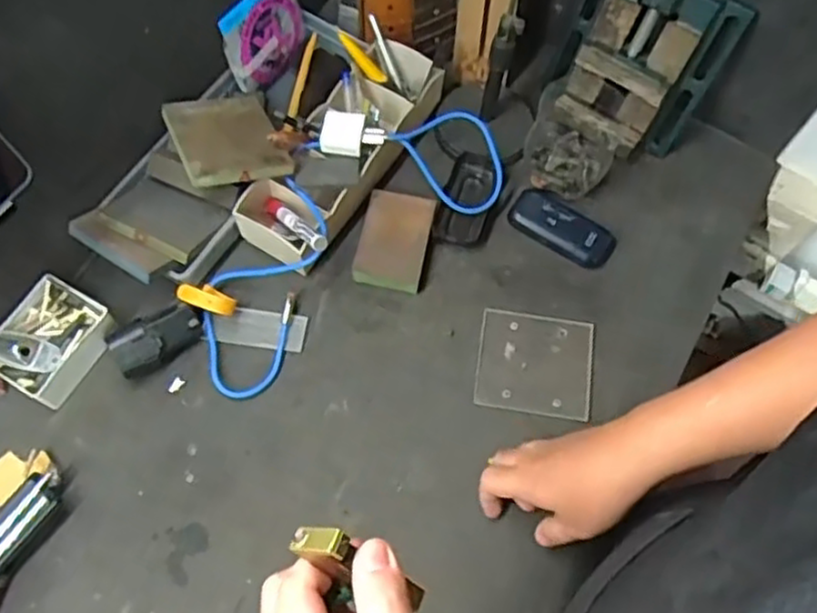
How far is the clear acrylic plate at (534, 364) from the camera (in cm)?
71.8
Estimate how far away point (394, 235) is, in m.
0.735
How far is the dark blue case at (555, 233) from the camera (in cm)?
77.0
